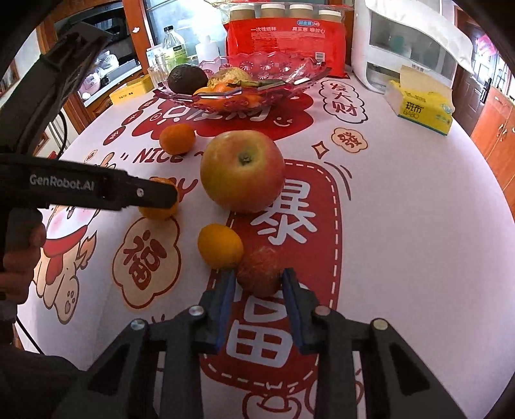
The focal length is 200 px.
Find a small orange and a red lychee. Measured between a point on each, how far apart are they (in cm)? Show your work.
Small orange: at (220, 246), depth ≈ 12.6 cm
Red lychee: at (259, 270), depth ≈ 11.2 cm
Offset across the image ≈ 2.8 cm
Depth offset = 12.6 − 11.2 = 1.4 cm
Total distance = √(offset across the image² + depth offset²) = √(2.8² + 1.4²) = 3.1 cm
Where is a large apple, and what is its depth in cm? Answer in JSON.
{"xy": [241, 171], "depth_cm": 13.1}
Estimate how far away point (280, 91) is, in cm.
18.1
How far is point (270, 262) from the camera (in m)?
0.114
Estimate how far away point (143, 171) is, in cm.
21.7
